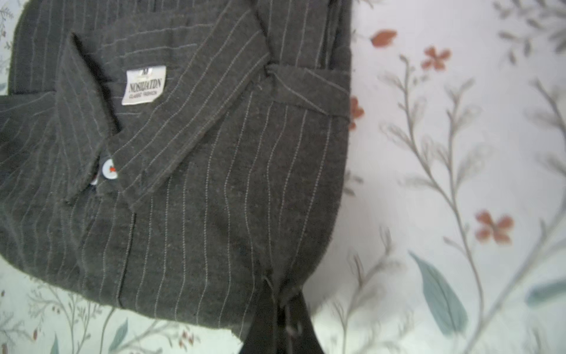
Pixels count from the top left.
> Sideways distance, fingertips to the shirt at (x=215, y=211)?
a) left 38 mm
b) right 38 mm
a
> How far does the TCP still need to travel forward to reach the level of the shirt?
a) 27 mm
b) 124 mm
c) 13 mm
d) 58 mm
a
